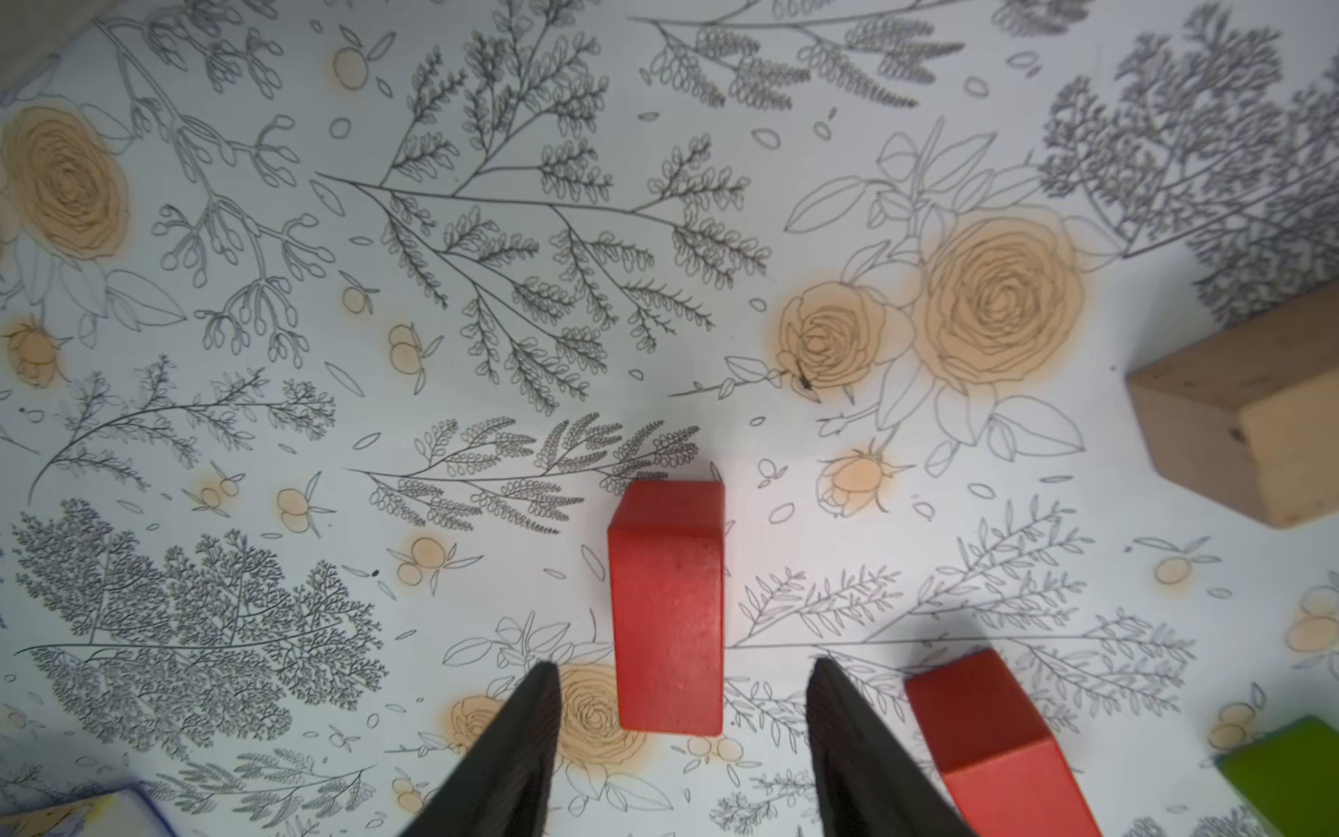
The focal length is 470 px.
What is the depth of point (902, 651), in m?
0.146
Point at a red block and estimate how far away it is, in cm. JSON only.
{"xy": [667, 616], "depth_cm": 11.8}
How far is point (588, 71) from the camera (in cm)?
11.5
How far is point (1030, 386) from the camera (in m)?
0.123
